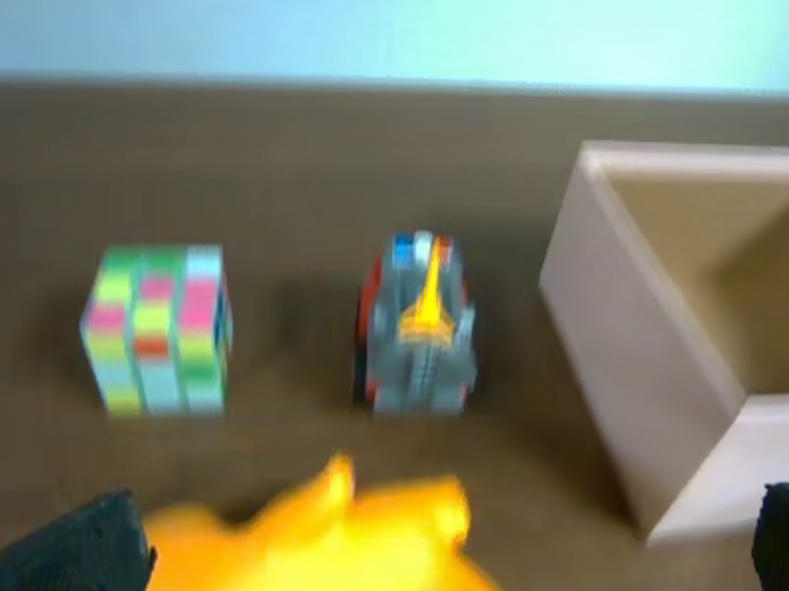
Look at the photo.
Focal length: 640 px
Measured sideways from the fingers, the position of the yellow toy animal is 38 millimetres left.
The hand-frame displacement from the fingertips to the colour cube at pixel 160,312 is 138 millimetres left, 65 millimetres down and 191 millimetres forward.
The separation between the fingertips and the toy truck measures 200 millimetres.
